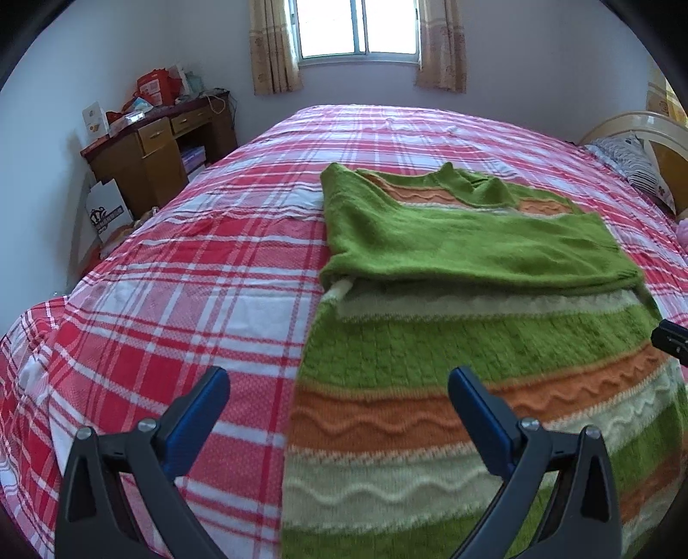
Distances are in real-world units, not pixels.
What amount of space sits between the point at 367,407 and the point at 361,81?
210.5 centimetres

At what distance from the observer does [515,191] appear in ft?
0.929

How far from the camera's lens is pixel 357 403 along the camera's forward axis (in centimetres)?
12.1

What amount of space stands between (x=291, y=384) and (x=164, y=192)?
1.523 m

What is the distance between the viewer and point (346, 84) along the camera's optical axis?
149.8 centimetres

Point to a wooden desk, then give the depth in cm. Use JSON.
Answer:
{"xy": [158, 150], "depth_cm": 103.5}

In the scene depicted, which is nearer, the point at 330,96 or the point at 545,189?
the point at 545,189

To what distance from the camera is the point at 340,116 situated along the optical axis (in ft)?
2.429

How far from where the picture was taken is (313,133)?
53.4 centimetres

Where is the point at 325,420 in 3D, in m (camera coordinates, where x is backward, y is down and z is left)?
(-0.116, 0.062, 0.005)

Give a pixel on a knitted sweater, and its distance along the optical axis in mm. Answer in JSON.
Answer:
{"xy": [452, 344], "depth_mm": 140}

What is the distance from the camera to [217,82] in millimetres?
1452

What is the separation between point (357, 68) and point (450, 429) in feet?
7.018

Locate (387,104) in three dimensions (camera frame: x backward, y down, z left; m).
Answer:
(-1.568, -1.400, -0.389)

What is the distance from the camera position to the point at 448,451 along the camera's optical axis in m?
0.100

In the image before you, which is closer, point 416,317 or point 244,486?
point 244,486

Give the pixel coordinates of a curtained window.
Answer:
[356, 30]

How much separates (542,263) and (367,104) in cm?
198.3

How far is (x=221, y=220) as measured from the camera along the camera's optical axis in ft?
0.816

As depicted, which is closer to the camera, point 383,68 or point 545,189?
point 545,189
